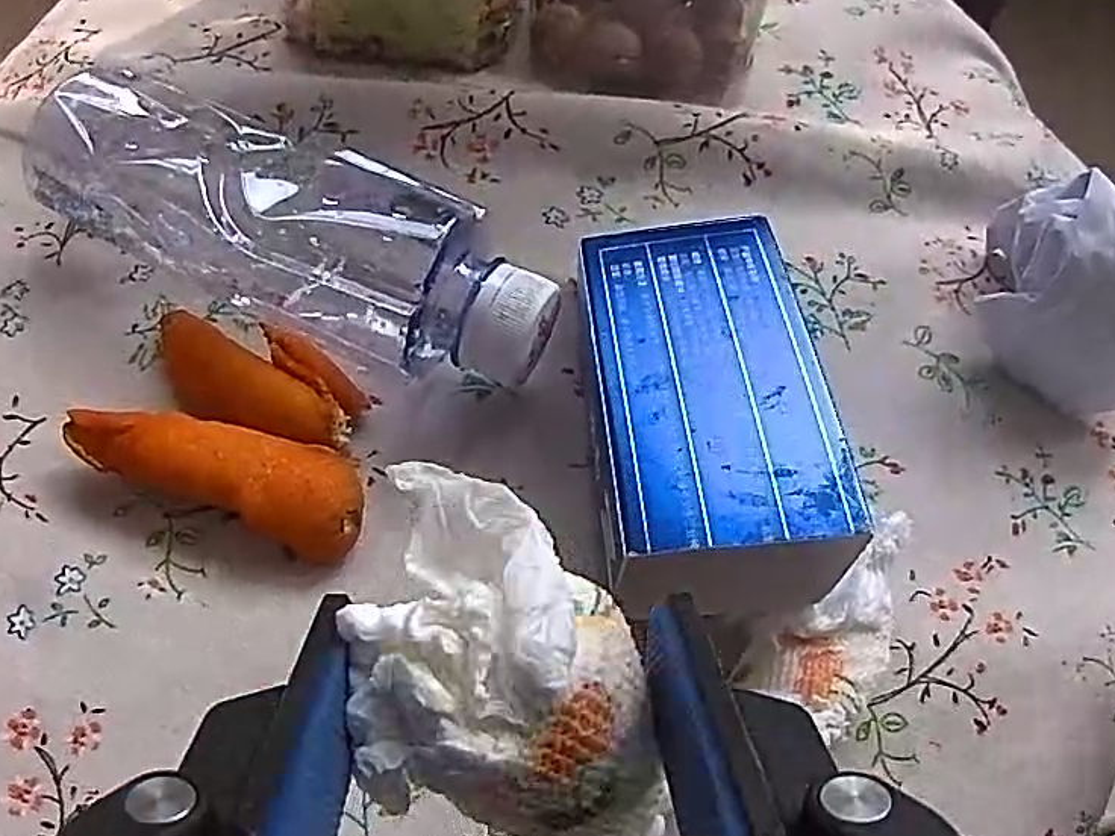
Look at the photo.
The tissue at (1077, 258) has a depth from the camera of 0.256 m.
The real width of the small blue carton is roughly 0.058 m.
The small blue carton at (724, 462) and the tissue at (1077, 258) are 0.152 m apart.
